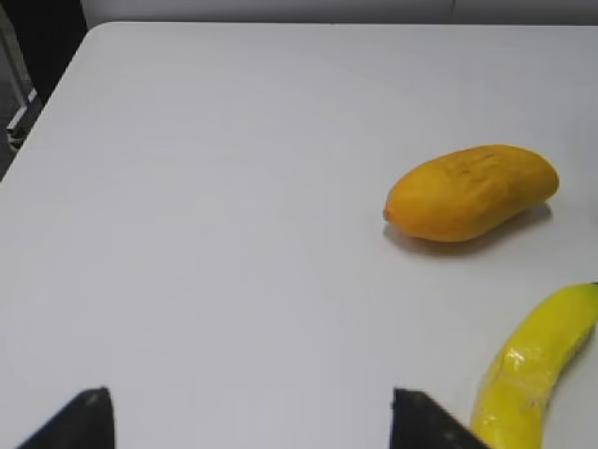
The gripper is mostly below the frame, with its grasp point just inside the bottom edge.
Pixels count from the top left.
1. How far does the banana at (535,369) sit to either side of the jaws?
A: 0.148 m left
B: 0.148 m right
B: 0.148 m right
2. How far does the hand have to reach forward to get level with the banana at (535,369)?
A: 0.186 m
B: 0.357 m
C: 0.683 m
A: 0.186 m
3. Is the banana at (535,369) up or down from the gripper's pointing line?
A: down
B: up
A: down
